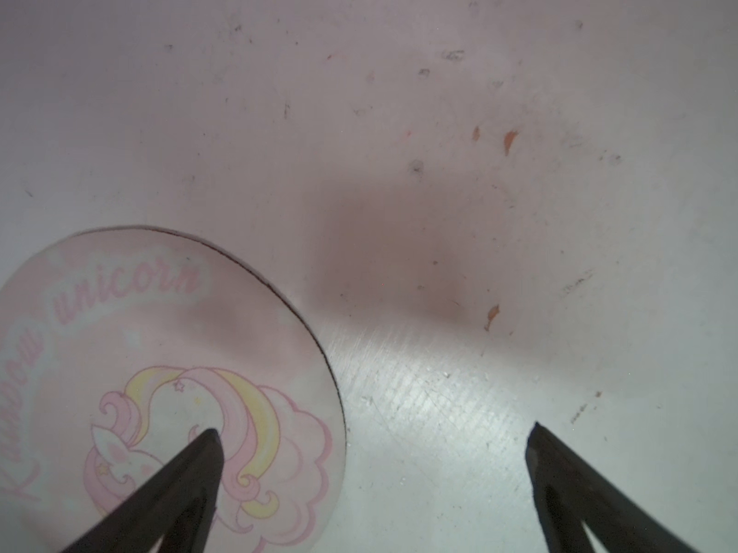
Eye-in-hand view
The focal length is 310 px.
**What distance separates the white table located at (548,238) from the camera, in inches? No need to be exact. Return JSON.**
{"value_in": 5}

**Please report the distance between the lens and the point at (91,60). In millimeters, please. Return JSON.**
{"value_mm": 117}

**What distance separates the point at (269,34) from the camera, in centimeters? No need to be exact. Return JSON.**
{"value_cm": 11}

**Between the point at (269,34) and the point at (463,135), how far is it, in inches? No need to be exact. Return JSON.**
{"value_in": 3}

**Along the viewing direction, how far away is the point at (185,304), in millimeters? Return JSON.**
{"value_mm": 134}

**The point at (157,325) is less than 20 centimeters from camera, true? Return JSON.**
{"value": true}

